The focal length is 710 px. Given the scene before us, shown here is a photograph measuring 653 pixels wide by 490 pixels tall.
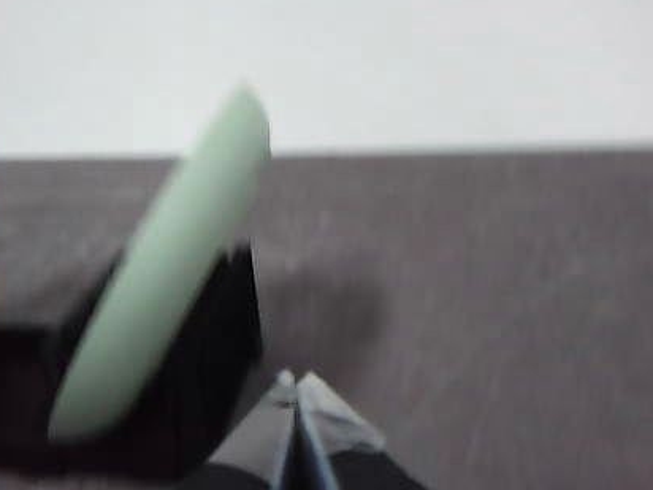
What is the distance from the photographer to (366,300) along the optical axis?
1.643 feet

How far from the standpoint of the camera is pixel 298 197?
2.231 ft

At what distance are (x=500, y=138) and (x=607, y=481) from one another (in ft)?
1.590

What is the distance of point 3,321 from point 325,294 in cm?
23.1

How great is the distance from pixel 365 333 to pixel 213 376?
0.141 metres

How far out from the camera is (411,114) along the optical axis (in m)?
0.766

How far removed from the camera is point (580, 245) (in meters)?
0.557

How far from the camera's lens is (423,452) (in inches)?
14.20

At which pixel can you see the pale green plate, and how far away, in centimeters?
(167, 264), 26.8 centimeters

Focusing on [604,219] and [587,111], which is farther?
[587,111]

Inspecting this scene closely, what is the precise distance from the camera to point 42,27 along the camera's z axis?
77.5 cm

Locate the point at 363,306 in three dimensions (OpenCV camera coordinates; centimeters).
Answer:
(2.6, 4.3, 49.4)

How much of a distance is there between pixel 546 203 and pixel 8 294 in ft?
1.479

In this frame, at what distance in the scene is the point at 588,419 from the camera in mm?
378

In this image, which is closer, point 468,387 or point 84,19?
point 468,387

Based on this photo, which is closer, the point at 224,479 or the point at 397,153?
the point at 224,479

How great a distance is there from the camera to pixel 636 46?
71.0cm

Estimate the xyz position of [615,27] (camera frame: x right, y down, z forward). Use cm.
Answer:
(27.7, -20.8, 70.5)
